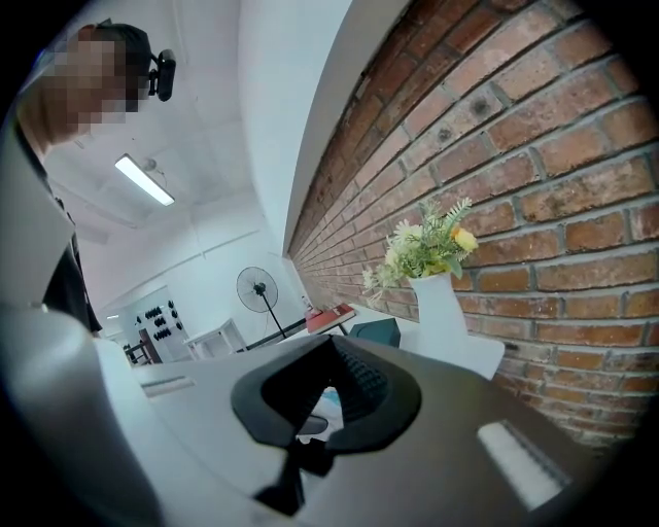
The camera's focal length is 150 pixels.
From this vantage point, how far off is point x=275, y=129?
21.0 inches.
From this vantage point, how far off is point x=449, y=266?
7.8 inches.
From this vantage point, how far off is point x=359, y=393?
2.8 inches.
